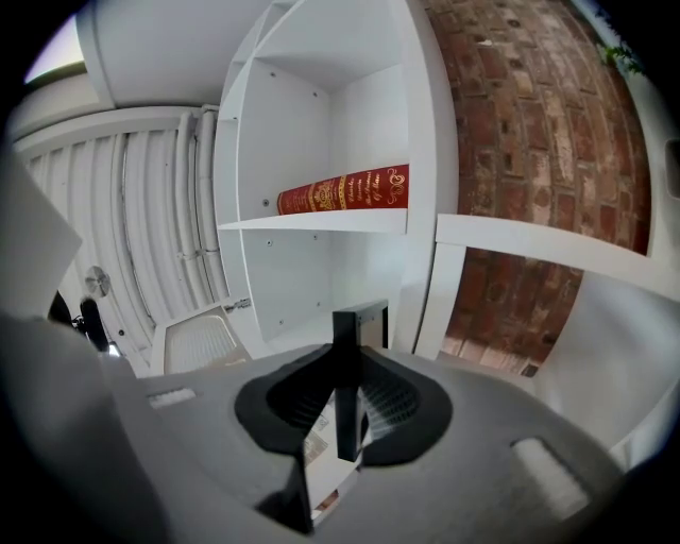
The additional distance from the camera to the surface at (464, 290), beyond the surface at (424, 273), is 23 centimeters.
The distance separating the surface at (339, 240) and the surface at (465, 153) is roughly 37 centimeters.
The surface at (261, 174) is at a depth of 28 centimeters.
Of the surface at (292, 294) and the surface at (362, 316), the one sitting further away is the surface at (292, 294).
The distance from the camera to the surface at (339, 240) is 44 centimeters.
In camera coordinates, the surface at (465, 153) has a depth of 25 centimeters.
